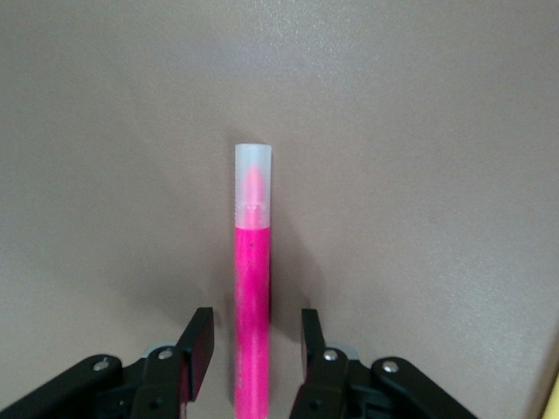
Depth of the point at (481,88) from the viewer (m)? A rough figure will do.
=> around 0.14 meters
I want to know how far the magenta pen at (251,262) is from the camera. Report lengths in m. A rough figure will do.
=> around 0.15 meters
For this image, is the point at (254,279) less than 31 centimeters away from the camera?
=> yes
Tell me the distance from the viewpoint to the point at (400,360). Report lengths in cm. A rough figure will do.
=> around 11 centimeters
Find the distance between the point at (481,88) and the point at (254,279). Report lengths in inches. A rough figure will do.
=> around 5 inches
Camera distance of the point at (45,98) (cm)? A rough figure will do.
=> around 15 centimeters
